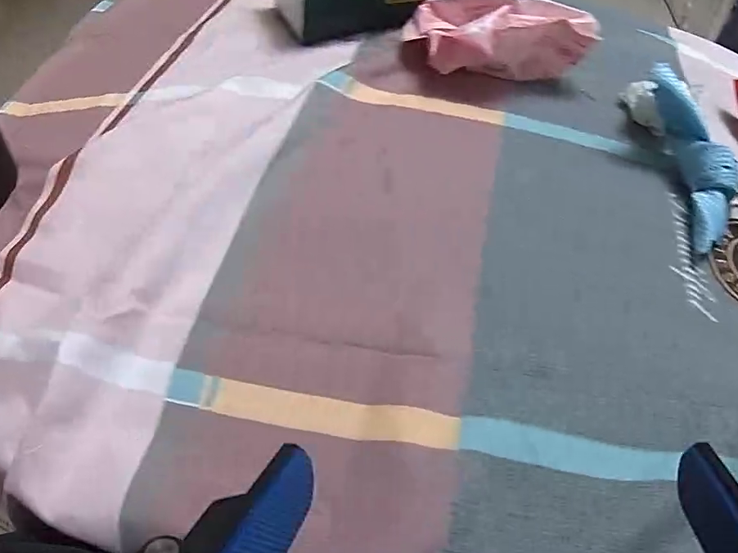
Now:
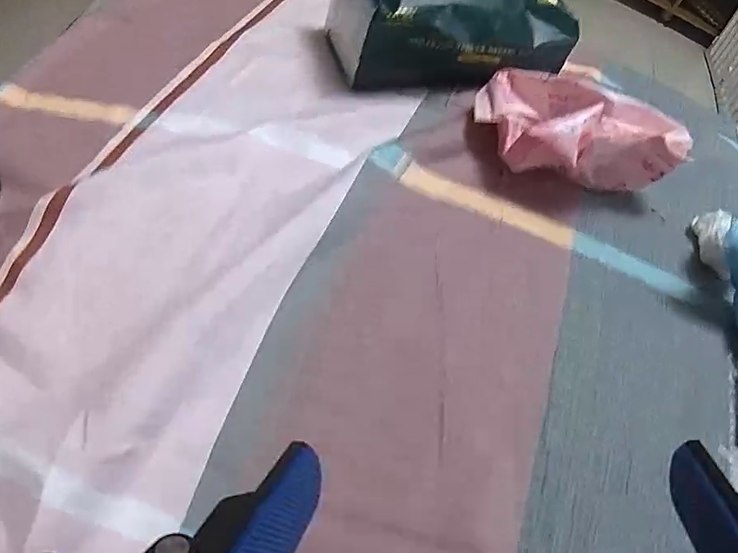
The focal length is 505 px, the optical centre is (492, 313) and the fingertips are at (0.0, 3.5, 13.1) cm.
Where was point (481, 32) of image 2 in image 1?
out of view
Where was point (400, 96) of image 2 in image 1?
[344, 41]
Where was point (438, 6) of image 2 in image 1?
out of view
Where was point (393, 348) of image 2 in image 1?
[347, 213]
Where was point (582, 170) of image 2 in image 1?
[503, 63]
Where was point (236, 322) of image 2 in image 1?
[217, 213]
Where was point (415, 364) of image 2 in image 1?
[367, 222]
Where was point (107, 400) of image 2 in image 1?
[114, 283]
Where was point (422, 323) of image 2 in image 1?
[371, 193]
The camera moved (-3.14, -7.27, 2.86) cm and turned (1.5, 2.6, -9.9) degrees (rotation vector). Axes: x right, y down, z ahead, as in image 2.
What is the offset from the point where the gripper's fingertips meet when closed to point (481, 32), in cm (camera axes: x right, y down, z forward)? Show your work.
Match in image 1: out of view, so can't triangulate
Estimated depth ≈ 28.3 cm
Right of the camera ≈ -0.7 cm
Down from the camera ≈ -17.7 cm
Offset = (right, down, depth) - fingertips = (-0.7, -17.7, 28.3) - (0.0, 3.5, 13.1) = (-0.7, -21.2, 15.2) cm
Would closing now pinch that exact spot? no
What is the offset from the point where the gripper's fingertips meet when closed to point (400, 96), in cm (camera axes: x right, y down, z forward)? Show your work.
Match in image 1: (344, 41)
Lens distortion: too large to triangulate
Estimated depth ≈ 29.3 cm
Right of the camera ≈ -5.8 cm
Down from the camera ≈ -13.7 cm
Offset = (right, down, depth) - fingertips = (-5.8, -13.7, 29.3) - (0.0, 3.5, 13.1) = (-5.8, -17.2, 16.2) cm
Would closing now pinch that exact spot? no
